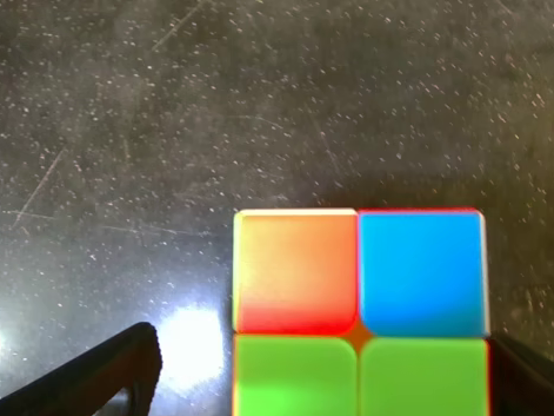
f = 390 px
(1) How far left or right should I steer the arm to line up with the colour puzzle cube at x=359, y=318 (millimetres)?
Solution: 8 to the right
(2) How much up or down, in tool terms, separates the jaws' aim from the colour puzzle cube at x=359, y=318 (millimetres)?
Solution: 21 up
